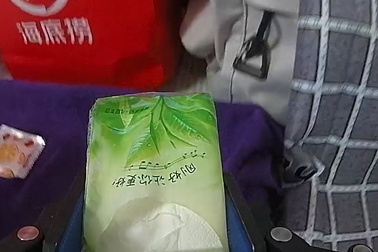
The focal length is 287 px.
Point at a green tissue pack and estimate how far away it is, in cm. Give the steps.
Pixel: (153, 189)
Edges: (84, 191), (224, 187)
Span in the image = √((224 - 84)² + (191 - 187)²) = 140 px
Real span ≈ 5.0 cm
Depth = focal length · real span / span in the image = 287 · 5.0 / 140 = 10.2 cm
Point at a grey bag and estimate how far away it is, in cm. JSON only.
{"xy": [247, 13], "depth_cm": 23.5}
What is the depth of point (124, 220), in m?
0.090
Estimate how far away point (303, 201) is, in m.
0.178
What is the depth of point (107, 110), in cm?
11.8
